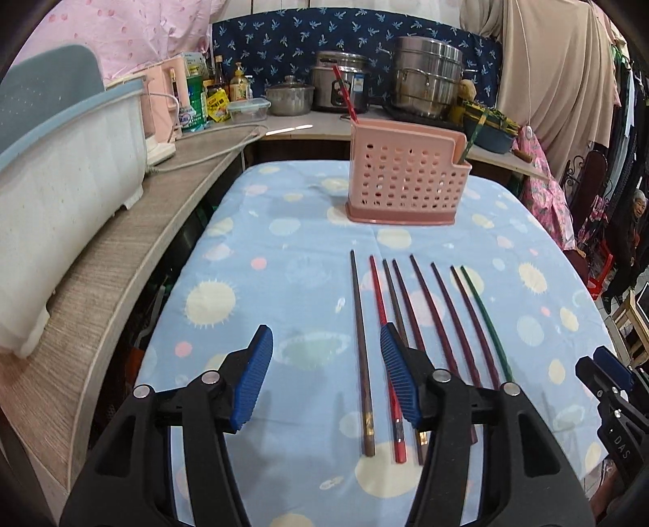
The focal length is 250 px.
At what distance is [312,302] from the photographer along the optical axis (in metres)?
0.265

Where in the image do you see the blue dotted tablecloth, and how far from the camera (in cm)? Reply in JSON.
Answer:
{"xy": [260, 316], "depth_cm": 24.9}

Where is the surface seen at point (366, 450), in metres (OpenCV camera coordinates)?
(0.033, 0.151, 0.156)

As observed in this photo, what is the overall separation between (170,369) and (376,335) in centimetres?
21.2

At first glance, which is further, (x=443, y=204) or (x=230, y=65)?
(x=230, y=65)

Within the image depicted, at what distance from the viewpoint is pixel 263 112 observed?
2.346ft

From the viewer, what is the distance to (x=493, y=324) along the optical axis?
0.786 feet

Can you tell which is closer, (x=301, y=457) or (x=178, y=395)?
(x=178, y=395)

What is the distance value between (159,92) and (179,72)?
7.2 cm

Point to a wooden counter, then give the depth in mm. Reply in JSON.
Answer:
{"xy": [122, 251], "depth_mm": 221}

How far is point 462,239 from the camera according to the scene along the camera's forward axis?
34.9 cm

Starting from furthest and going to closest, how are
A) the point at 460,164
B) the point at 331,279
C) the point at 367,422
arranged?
the point at 460,164 → the point at 331,279 → the point at 367,422

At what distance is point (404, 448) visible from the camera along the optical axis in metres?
0.153

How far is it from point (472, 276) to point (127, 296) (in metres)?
0.403

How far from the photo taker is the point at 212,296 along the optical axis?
265 mm

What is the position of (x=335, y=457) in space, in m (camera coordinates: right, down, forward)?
(0.008, 0.155, 0.153)

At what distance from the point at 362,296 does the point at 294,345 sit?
0.305ft

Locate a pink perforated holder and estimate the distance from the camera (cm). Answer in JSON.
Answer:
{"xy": [402, 178], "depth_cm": 32.1}

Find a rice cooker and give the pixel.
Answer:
[341,81]

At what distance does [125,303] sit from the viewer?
6.96 inches

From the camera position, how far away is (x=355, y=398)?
0.629ft
